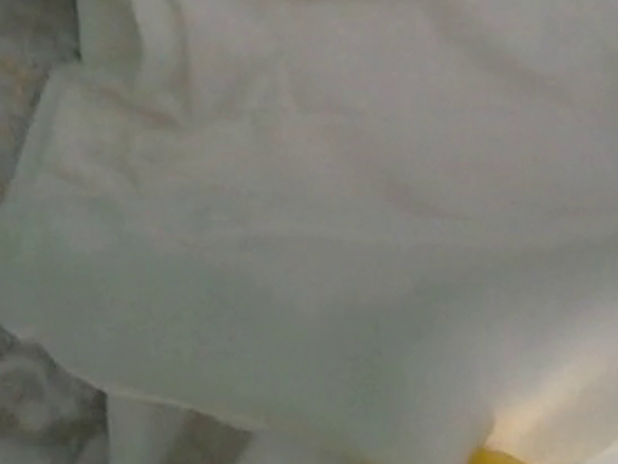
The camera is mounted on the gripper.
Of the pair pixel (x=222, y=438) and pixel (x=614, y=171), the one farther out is pixel (x=614, y=171).
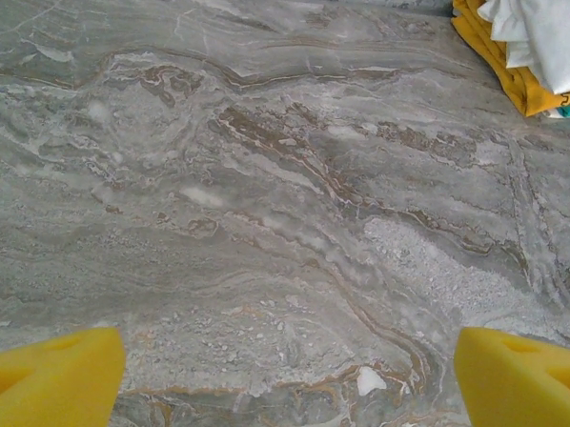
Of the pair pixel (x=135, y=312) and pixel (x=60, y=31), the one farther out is pixel (x=60, y=31).
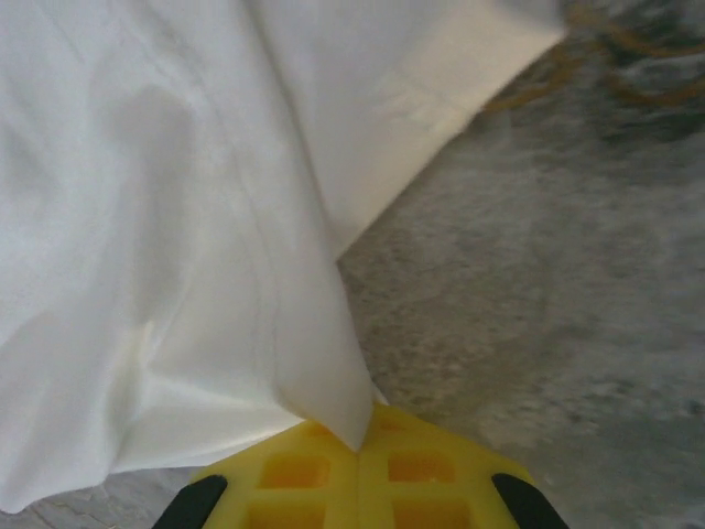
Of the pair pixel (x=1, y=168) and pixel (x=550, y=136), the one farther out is pixel (x=1, y=168).
